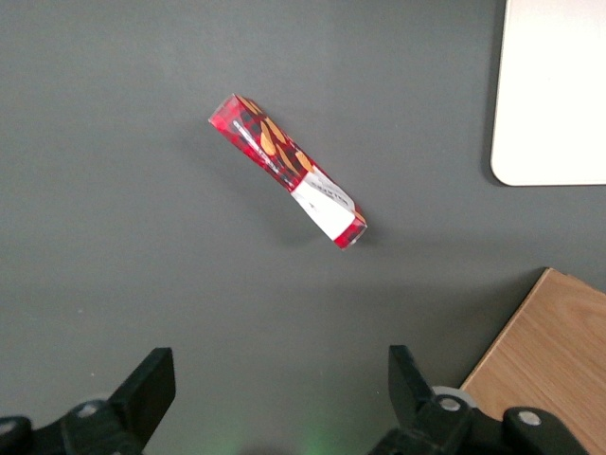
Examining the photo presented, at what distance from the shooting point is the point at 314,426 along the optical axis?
615 millimetres

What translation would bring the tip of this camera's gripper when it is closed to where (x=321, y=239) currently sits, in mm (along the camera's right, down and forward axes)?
(35, -42, 370)

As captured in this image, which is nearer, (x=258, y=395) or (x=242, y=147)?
(x=242, y=147)

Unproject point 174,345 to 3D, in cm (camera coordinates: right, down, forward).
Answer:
(-21.0, 18.0, 58.5)

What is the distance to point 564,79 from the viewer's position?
0.466 meters

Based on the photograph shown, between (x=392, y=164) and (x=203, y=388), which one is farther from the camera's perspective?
(x=203, y=388)

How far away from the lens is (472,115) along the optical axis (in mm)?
484

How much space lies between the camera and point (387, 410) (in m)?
0.603

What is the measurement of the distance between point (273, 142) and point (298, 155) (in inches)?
2.50

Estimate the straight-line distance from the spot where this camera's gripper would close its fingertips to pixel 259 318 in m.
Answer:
0.416

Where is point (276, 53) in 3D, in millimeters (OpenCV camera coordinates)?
(-39, -231, 473)

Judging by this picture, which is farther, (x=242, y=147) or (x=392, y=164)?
(x=392, y=164)

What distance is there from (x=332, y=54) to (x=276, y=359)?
0.454 metres

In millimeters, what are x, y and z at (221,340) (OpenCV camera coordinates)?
(-134, 171, 579)

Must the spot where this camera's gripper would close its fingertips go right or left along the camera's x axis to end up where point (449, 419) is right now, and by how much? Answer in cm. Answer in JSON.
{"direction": "right", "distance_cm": 5.0}

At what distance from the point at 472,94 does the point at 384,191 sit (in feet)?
0.549

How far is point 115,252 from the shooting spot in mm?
548

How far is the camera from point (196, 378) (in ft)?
1.964

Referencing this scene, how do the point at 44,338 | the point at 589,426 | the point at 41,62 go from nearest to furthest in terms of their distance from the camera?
the point at 589,426
the point at 41,62
the point at 44,338

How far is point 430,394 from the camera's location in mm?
114

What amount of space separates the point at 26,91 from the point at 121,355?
41.0cm

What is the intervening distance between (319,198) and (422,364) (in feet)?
1.120

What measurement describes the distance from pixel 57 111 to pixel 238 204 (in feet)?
0.901

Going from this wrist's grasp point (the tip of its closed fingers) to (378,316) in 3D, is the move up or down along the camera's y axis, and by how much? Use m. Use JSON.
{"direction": "down", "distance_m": 0.075}

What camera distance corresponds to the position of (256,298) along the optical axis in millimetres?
559

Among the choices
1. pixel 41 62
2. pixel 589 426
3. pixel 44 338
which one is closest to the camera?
pixel 589 426

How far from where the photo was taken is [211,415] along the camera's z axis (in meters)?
0.616
